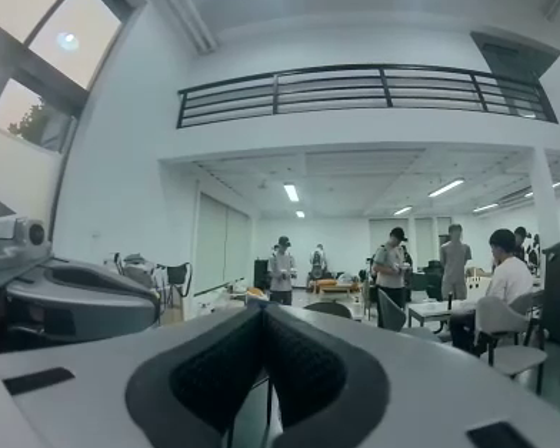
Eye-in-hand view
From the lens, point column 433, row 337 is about 1.73 m away.
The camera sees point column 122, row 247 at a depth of 2.43 m.
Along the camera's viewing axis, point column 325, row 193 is 5.60 m out.
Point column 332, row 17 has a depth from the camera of 2.96 m.
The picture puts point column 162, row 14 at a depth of 2.37 m.
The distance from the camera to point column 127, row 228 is 2.52 m.
